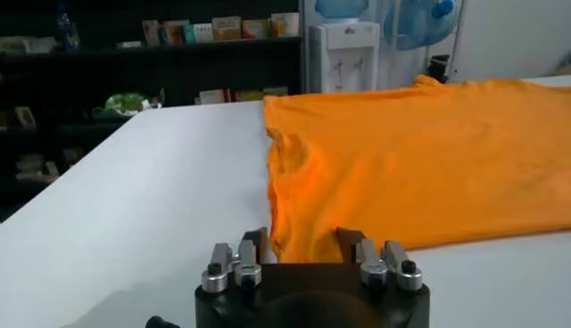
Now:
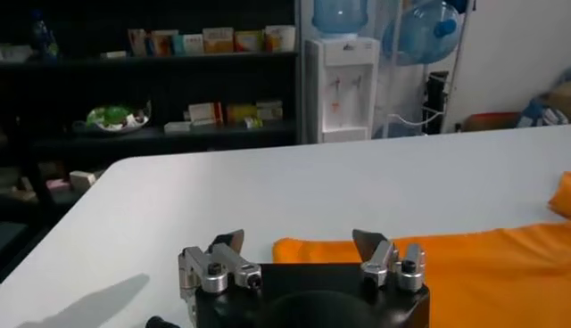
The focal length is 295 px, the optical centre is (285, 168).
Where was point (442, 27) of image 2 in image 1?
[439, 8]
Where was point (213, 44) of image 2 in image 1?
[222, 32]
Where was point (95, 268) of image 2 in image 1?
[132, 168]
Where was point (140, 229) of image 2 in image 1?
[165, 148]
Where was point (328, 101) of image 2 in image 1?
[332, 83]
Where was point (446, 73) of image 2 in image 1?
[447, 56]
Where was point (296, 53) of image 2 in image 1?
[300, 38]
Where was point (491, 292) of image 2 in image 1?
[439, 171]
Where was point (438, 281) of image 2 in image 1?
[400, 167]
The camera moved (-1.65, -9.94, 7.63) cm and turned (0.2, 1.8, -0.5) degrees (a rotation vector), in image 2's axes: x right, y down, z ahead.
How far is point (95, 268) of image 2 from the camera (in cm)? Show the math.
Same point in image 1: (132, 168)
Lens distortion: small
With the camera's turn undone = (132, 168) rotated by (-0.2, -1.8, 0.5) degrees = (120, 168)
Parallax in y = 168 - 268 = -100 px
Pixels from centre = 168 - 168 = 0 px
Depth = (focal length × move down - pixels from centre × move ahead) / parallax = (295 × (-9.94) - 0 × 7.63) / (-100) = (-2932.3 - 0) / (-100) = -2932.3 / (-100) = 29.3 cm
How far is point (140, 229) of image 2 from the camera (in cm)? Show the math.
Same point in image 1: (165, 148)
Lens distortion: small
With the camera's turn undone = (165, 148) rotated by (-0.2, -1.8, 0.5) degrees = (154, 148)
Parallax in y = 148 - 229 = -81 px
Pixels from centre = 148 - 168 = -20 px
Depth = (focal length × move down - pixels from centre × move ahead) / parallax = (295 × (-9.94) - (-20) × 7.63) / (-81) = (-2932.3 - (-152.6)) / (-81) = -2779.7 / (-81) = 34.3 cm
